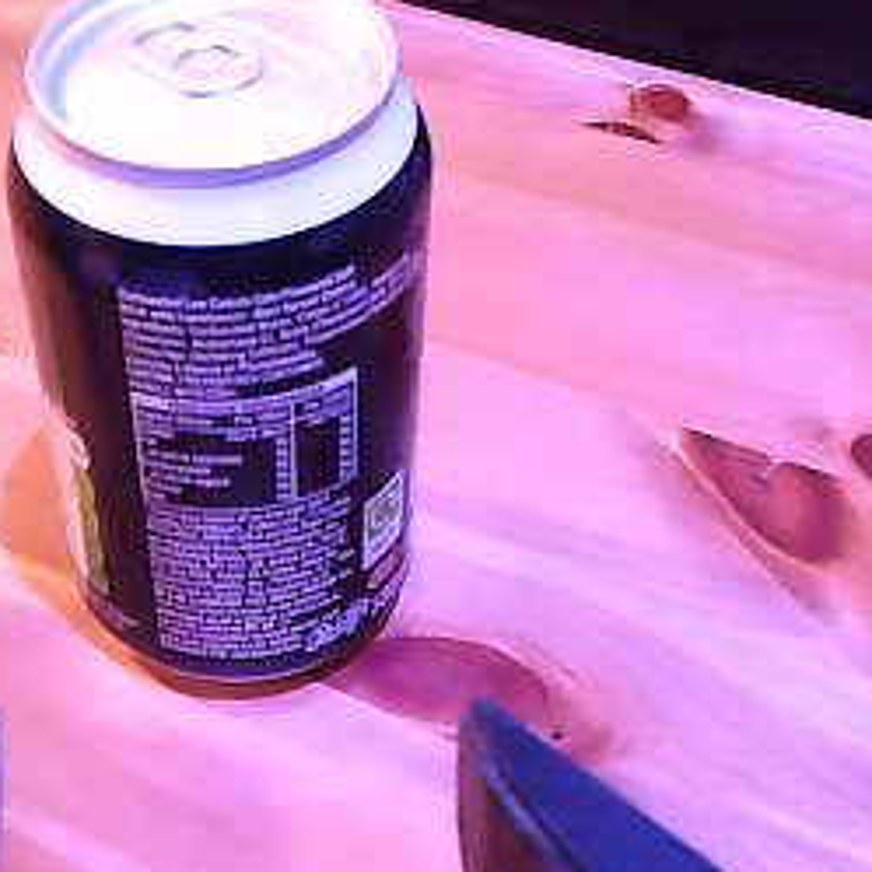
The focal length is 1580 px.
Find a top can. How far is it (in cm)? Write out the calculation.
Location: (204, 71)
Endpoints: (26, 70), (397, 70)
Apparent size = 397 − 26 = 371 px
Actual size ≈ 5.4 cm
Distance = focal length × actual size ÷ apparent size = 1580 × 5.4 ÷ 371 = 23.0 cm
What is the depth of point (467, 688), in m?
0.286
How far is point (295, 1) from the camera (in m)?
0.235
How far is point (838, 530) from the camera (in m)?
0.307
